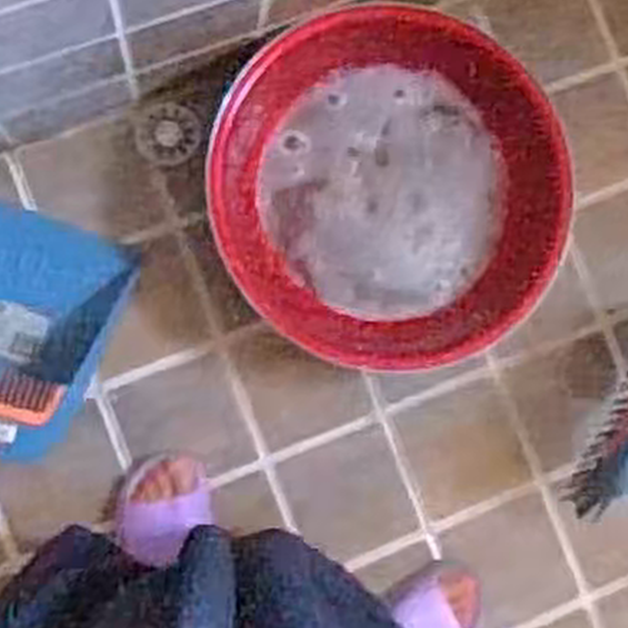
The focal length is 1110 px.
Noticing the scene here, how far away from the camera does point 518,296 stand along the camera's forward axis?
121.8cm

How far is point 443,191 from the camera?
125.0cm

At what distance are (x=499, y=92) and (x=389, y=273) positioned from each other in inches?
9.26

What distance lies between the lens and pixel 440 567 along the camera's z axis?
1.24 meters

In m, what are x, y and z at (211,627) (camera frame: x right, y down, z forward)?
(-0.057, 0.176, 0.641)

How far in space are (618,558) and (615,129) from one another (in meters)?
0.51

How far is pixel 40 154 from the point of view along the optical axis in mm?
1214

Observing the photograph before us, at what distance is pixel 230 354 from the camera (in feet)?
4.08

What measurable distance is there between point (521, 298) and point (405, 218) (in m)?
0.16

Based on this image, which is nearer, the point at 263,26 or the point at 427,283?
the point at 263,26

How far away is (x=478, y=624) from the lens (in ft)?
4.06

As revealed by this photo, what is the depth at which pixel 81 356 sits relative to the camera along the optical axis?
46.64 inches

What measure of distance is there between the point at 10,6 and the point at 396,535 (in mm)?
704

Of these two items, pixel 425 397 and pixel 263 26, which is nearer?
pixel 263 26

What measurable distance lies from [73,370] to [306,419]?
259 millimetres

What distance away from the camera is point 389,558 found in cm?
124.0

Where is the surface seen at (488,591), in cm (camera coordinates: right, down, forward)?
(19.5, 30.8, 124.5)

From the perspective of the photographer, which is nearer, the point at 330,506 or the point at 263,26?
the point at 263,26

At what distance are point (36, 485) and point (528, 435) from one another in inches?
21.29

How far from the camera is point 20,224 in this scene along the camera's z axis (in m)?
1.22

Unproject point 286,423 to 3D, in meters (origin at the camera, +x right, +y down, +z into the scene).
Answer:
(-0.030, 0.122, 1.247)
